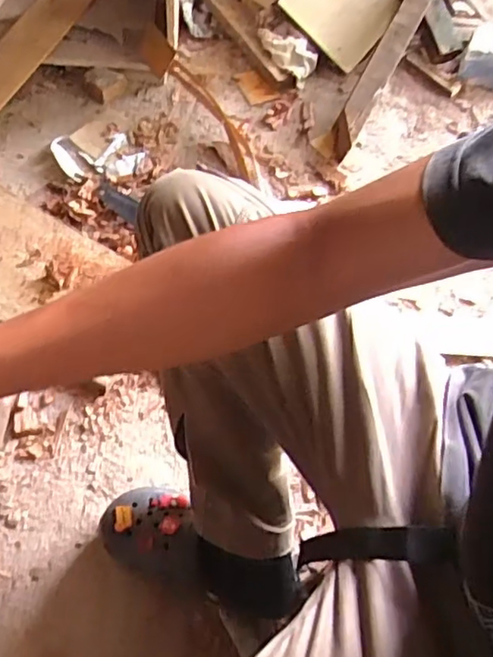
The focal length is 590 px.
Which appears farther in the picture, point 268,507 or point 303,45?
point 303,45

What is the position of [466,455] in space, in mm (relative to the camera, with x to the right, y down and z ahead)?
(162, 93, 456)

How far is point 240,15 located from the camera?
1.215 m

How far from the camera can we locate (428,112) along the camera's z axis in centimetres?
119.8

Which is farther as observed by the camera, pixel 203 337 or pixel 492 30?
pixel 492 30

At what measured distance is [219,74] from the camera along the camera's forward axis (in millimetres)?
1176

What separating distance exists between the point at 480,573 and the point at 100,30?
113.6 cm

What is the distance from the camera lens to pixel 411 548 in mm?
426

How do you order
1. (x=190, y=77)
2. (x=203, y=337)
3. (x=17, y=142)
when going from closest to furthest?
(x=203, y=337)
(x=17, y=142)
(x=190, y=77)

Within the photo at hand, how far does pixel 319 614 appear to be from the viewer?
430mm

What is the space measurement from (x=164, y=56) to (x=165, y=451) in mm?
777

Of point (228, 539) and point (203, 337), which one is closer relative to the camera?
point (203, 337)

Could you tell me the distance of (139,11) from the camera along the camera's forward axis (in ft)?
3.768

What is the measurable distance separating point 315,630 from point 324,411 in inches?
6.66

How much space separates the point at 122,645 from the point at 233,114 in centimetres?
91.2

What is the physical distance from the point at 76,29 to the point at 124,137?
0.259 metres

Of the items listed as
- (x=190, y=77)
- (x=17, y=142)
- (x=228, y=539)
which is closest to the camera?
(x=228, y=539)

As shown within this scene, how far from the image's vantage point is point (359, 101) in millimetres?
1133

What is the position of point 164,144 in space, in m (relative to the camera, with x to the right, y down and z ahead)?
(-0.154, -0.346, 1.092)

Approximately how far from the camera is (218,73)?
1.177 meters

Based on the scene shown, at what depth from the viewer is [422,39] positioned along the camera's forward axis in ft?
3.996

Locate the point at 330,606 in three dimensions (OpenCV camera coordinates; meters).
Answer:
(0.058, 0.195, 0.433)

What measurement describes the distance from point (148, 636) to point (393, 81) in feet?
3.533
